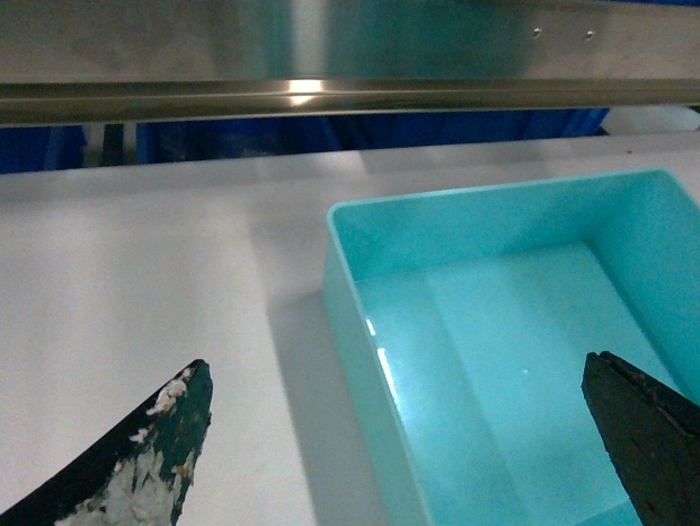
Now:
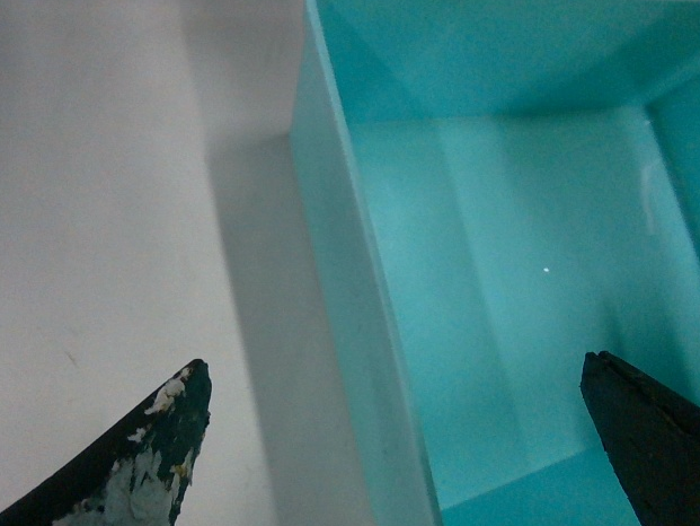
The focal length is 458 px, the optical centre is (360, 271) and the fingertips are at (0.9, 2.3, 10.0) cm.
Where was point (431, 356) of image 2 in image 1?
[439, 445]
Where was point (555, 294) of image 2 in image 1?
[535, 390]
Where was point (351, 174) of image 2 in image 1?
[360, 311]
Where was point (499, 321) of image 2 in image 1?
[492, 415]
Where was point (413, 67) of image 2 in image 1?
[400, 243]
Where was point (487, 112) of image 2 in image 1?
[462, 260]
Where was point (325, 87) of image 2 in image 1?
[340, 262]
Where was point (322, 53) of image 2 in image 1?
[337, 244]
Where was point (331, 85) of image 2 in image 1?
[344, 261]
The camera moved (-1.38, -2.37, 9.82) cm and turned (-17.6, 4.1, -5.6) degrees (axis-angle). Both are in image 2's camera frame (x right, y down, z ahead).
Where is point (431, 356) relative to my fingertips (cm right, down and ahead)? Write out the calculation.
In image 1: (439, 445)
Lens distortion: small
Without the rotation = (439, 445) rotated by (17.6, -4.1, 5.6) degrees = (392, 301)
Shift in y = 301 - 356 = -55 px
Pixels from centre = 301 - 271 = 30 px
Depth = (focal length × move down - pixels from centre × move ahead) / shift = (458 × (-2.37) - 30 × 9.82) / (-55) = (-1085.46 - 294.6) / (-55) = -1380.06 / (-55) = 25.1 cm
Right of the camera = (x - centre x) × depth / focal length = (431 - 360) × 25.1 / 458 = 3.9 cm
Down from the camera = (y - centre y) × depth / focal length = (356 - 271) × 25.1 / 458 = 4.7 cm
From the fingertips = (right, down, depth) - fingertips = (3.9, 4.7, 25.1) - (0.9, 2.3, 10.0) = (3.0, 2.4, 15.1) cm
Is that point where the fingertips would close? no
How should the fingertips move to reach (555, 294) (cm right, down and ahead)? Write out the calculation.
In image 1: (535, 390)
Lens distortion: small
Without the rotation = (535, 390) rotated by (17.6, -4.1, 5.6) degrees = (488, 260)
Shift in x = 488 - 555 = -67 px
Pixels from centre = 488 - 360 = 128 px
Depth = (focal length × move right - pixels from centre × move ahead) / shift = (458 × (-1.38) - 128 × 9.82) / (-67) = (-632.04 - 1256.96) / (-67) = -1889 / (-67) = 28.2 cm
Right of the camera = (x - centre x) × depth / focal length = (555 - 360) × 28.2 / 458 = 12.0 cm
Down from the camera = (y - centre y) × depth / focal length = (294 - 271) × 28.2 / 458 = 1.4 cm
From the fingertips = (right, down, depth) - fingertips = (12.0, 1.4, 28.2) - (0.9, 2.3, 10.0) = (11.1, -0.9, 18.2) cm
Is that point where the fingertips would close? no
